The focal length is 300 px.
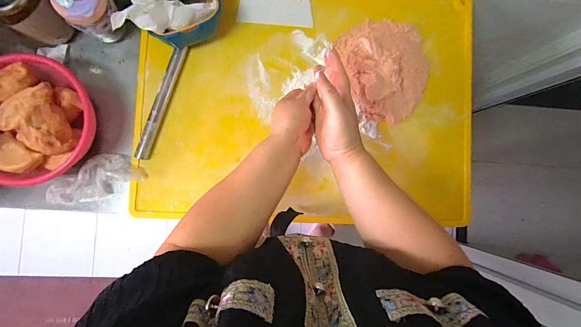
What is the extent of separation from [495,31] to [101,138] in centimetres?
111.3

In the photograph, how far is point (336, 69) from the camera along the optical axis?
43.9 cm

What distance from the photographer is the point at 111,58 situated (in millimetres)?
609

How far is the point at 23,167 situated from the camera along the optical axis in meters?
0.511

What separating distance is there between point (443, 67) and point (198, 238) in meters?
0.607

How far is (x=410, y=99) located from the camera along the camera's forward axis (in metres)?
0.625

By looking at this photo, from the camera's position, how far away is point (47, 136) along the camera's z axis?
1.636 ft

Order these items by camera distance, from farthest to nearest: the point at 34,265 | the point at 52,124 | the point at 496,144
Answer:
the point at 496,144, the point at 34,265, the point at 52,124

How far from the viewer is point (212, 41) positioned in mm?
614

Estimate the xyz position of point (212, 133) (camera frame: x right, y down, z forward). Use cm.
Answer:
(-15.5, -6.0, 60.4)

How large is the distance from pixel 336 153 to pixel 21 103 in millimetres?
518

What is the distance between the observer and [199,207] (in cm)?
37.8

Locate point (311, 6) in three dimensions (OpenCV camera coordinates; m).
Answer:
(0.043, -0.327, 0.636)

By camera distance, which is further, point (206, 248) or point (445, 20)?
point (445, 20)

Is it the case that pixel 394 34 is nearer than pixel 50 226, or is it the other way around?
pixel 394 34

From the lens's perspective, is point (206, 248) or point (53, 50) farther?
point (53, 50)

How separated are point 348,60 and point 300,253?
0.398 meters

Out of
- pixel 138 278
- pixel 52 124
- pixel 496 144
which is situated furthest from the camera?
pixel 496 144

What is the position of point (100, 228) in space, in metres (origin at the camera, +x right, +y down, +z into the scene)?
(-0.846, 0.289, 1.359)

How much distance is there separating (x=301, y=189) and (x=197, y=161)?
0.213 meters

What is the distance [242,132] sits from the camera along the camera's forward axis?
616mm

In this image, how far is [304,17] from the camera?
0.635 meters

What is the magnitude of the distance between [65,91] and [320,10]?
1.705 feet
